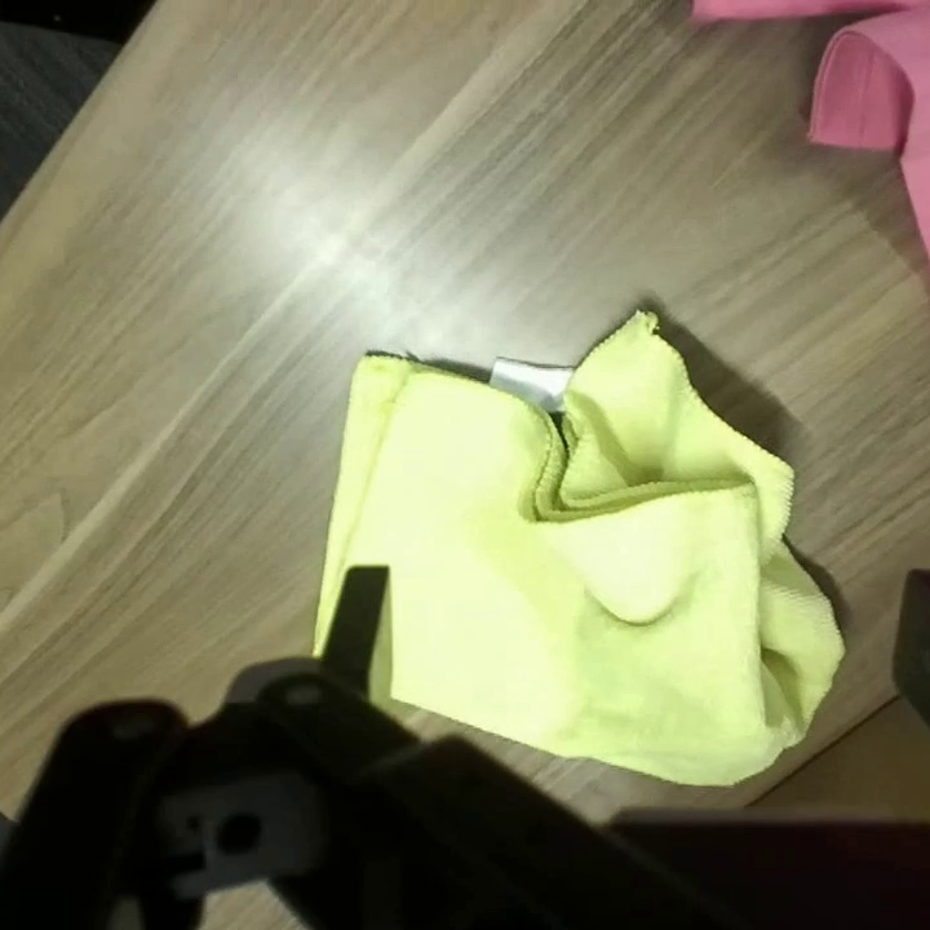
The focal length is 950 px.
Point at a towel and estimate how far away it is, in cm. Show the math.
Position in the image: (611, 630)
Edges: (335, 496), (804, 569)
Size in pixels = √((804 − 335)² + (569 − 496)²) = 475 px
Physical size ≈ 19.7 cm
Distance = focal length × physical size ÷ size in pixels = 950 × 19.7 ÷ 475 = 39.4 cm
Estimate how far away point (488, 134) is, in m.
0.36
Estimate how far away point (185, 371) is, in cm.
41.1
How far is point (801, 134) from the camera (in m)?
0.34
